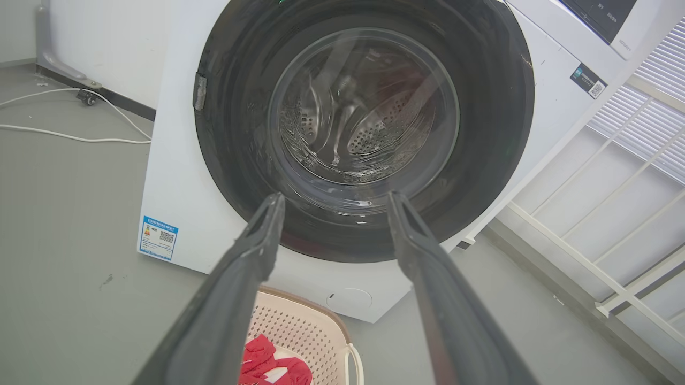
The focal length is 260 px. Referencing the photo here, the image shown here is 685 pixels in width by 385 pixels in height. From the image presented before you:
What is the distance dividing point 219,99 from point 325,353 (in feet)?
1.680

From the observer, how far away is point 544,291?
140.9 centimetres

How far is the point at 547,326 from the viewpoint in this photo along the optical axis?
3.793 feet

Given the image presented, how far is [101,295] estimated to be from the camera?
0.500 metres

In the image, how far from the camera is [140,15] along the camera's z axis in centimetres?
82.0

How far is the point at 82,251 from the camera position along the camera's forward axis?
54.8 cm

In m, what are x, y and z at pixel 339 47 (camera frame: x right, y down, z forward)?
(-0.001, -0.201, 0.382)

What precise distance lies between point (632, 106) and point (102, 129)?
2.401 m

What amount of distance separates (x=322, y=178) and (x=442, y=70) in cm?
28.2

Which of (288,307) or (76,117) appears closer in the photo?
(288,307)

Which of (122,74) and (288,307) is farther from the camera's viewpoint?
(122,74)

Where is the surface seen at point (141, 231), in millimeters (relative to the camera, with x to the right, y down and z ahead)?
(-414, 95, 540)

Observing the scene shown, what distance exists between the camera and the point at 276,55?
0.365 metres

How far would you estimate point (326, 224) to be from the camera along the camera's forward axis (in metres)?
0.495

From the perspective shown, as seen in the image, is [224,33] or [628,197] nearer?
[224,33]

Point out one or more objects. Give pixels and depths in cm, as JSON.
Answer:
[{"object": "white railing", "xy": [596, 269], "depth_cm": 144.6}]

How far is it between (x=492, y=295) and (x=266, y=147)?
3.940ft

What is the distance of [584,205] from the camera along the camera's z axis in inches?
59.20
